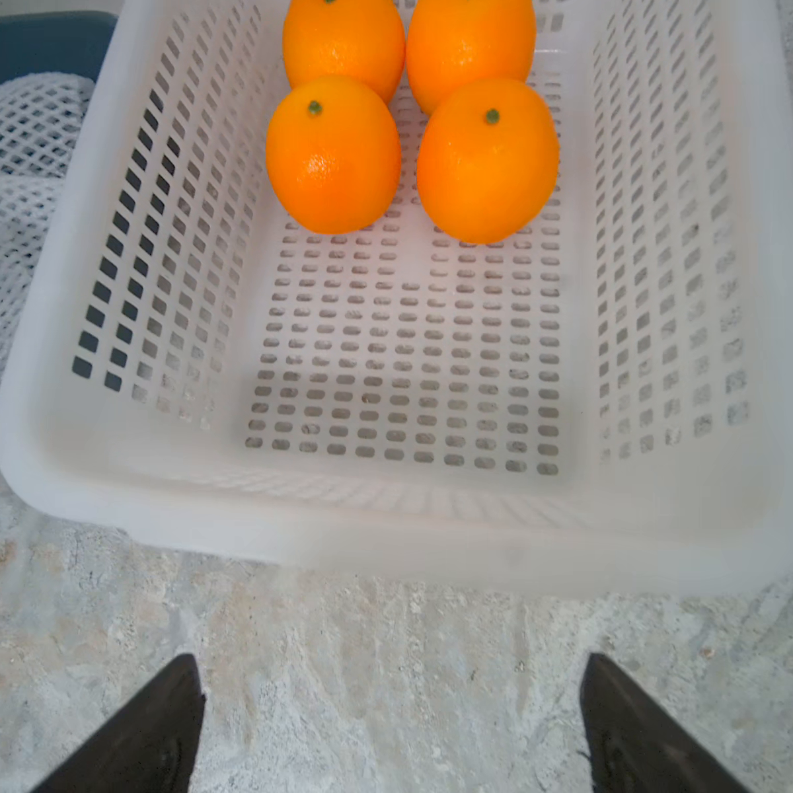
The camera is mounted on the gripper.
1. How far must the end effector travel sideways and vertically to aim directly at the bare orange at pixel column 331, row 130 (inches)? Digits only. Use signs: + is right and down.
[-1.2, -4.3]
2. does the gripper's pointing line pass within 1 inch of the white basket at pixel column 546, row 411
no
3. If the end effector travels 3 inches straight along where it's pointed, does it stop short of the bare orange at pixel column 331, row 130?
yes
4. How much farther forward along the approach axis is the white basket at pixel column 546, row 411 than the fingertips (inches)? Digits only.
6.2
